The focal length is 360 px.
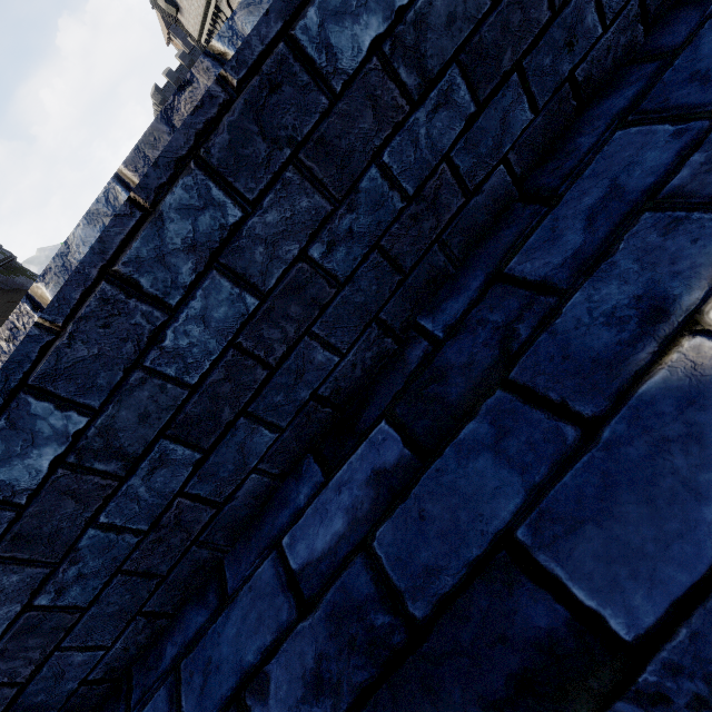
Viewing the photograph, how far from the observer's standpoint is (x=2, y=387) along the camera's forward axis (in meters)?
0.92

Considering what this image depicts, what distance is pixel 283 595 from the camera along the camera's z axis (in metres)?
1.18

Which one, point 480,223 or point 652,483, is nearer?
point 652,483

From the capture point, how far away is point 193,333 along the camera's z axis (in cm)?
108

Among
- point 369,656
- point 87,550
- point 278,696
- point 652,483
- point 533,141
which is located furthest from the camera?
point 533,141

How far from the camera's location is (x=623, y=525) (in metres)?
0.72

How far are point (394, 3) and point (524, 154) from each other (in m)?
0.68

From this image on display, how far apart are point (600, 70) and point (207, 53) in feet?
4.59

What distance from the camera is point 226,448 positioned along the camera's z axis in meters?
1.29

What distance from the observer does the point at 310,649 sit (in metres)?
1.03

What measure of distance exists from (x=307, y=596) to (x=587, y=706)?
78 centimetres

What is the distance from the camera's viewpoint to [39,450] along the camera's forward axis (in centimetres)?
102

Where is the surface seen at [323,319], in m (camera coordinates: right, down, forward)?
(-0.12, -0.13, 1.25)

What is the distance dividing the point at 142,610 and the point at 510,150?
2268mm

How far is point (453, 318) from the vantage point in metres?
1.31

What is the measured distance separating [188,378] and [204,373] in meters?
0.05

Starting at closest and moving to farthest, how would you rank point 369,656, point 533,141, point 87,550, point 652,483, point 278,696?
1. point 652,483
2. point 369,656
3. point 278,696
4. point 87,550
5. point 533,141

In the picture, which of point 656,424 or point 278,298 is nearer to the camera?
point 656,424

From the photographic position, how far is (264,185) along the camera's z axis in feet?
3.27

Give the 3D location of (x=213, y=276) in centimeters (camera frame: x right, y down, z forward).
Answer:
(-42, -23, 104)

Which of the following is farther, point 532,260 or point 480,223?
point 480,223

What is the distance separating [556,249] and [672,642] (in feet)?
3.25

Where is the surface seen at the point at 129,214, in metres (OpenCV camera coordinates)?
(-0.57, -0.36, 0.89)
